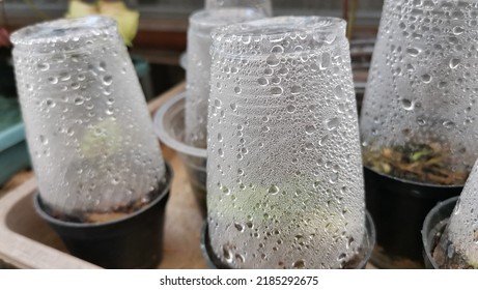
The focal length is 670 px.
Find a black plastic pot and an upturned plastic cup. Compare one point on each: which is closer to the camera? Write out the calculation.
Black plastic pot: pixel (219, 264), depth ≈ 35.4 cm
Upturned plastic cup: pixel (284, 147), depth ≈ 31.2 cm
Comparison: 31.2 < 35.4
Answer: upturned plastic cup
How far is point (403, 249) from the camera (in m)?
0.406
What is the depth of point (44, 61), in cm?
36.7
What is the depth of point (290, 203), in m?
0.323
